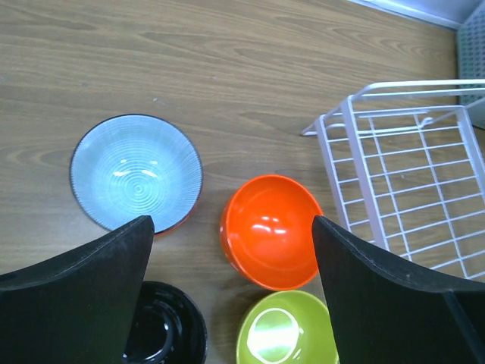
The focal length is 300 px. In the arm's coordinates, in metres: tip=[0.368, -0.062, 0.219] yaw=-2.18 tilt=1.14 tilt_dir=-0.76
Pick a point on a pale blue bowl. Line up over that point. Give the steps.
Pale blue bowl: at (136, 173)
Where the gripper would land: (185, 243)
Gap right in the picture ≈ -0.055 m
Gap up in the picture ≈ 0.067 m
Picture right, in the arm's axes = (cos(yaw), sin(yaw)) = (cos(-2.18), sin(-2.18)) = (-0.572, -0.820)
Picture up, in the arm's axes = (-sin(yaw), cos(yaw)) = (0.820, -0.572)
Move = gap right × picture right + gap up × picture up = -0.055 × (-0.572, -0.820) + 0.067 × (0.820, -0.572) = (0.086, 0.007) m
Goal = tip + move = (0.368, -0.062) + (0.086, 0.007) = (0.454, -0.055) m
Distance to move = √(0.086² + 0.007²) = 0.086 m
Lined up before moving (within 0.02 m)? 0.086 ≥ 0.02, so no
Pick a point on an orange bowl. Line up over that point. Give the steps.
Orange bowl: at (270, 231)
Where the gripper would land: (185, 243)
Gap right in the picture ≈ 0.086 m
Gap up in the picture ≈ 0.011 m
Picture right, in the arm's axes = (cos(yaw), sin(yaw)) = (cos(-2.18), sin(-2.18)) = (-0.572, -0.820)
Picture up, in the arm's axes = (-sin(yaw), cos(yaw)) = (0.820, -0.572)
Move = gap right × picture right + gap up × picture up = 0.086 × (-0.572, -0.820) + 0.011 × (0.820, -0.572) = (-0.040, -0.077) m
Goal = tip + move = (0.368, -0.062) + (-0.040, -0.077) = (0.328, -0.139) m
Distance to move = √((-0.040)² + (-0.077)²) = 0.087 m
Lined up before moving (within 0.02 m)? 0.087 ≥ 0.02, so no
